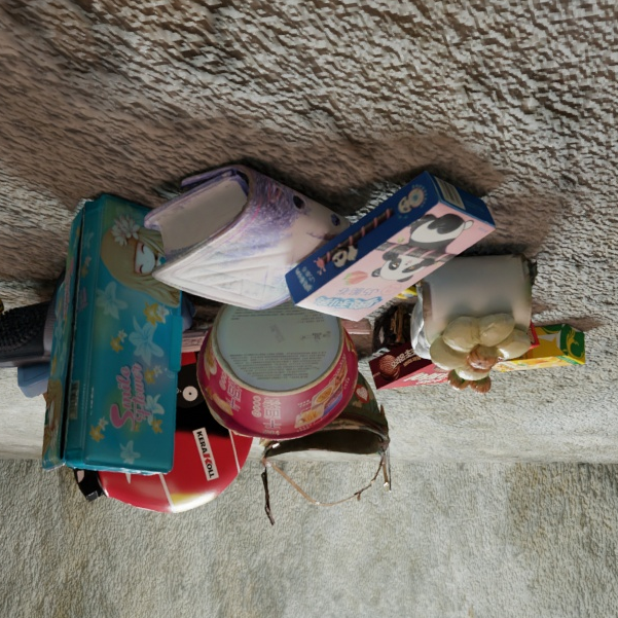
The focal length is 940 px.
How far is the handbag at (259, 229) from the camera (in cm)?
78.5
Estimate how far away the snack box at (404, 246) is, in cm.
76.6
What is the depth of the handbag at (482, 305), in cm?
93.5
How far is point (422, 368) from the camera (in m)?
1.10
